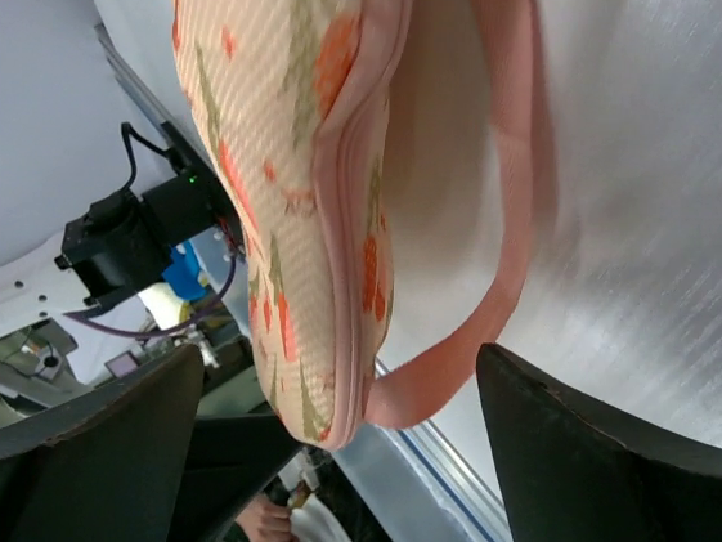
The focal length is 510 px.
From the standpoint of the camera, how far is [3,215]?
0.728m

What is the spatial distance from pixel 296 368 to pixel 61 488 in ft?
0.292

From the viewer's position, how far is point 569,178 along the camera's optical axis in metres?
0.131

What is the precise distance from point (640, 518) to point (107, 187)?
887 mm

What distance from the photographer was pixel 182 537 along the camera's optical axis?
0.743ft

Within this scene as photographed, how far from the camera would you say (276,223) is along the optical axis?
0.133 meters

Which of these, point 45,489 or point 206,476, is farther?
point 206,476

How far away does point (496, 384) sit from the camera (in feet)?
0.430

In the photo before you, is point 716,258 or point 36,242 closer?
point 716,258

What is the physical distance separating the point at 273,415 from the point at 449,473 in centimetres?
16.9

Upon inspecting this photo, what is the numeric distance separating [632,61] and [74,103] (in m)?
0.767

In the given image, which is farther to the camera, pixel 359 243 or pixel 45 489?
pixel 359 243

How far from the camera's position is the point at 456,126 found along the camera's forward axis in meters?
0.158

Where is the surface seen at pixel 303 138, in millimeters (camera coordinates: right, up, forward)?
(-13, 30, 114)

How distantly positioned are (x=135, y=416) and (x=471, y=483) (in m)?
0.282

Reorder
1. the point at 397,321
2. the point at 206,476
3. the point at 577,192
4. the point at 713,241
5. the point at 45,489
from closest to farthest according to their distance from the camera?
the point at 45,489
the point at 713,241
the point at 577,192
the point at 206,476
the point at 397,321

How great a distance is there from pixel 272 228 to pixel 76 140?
734 millimetres

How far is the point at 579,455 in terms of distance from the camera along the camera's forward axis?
8.5 centimetres

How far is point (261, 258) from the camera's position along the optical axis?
14.9 centimetres

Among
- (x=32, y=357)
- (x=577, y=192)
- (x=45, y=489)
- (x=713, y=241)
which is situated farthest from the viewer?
(x=32, y=357)

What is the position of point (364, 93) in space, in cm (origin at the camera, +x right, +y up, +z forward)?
(0.1, 3.8, 10.9)

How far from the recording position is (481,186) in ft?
0.535

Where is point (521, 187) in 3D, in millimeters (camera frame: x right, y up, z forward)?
(46, 24, 146)
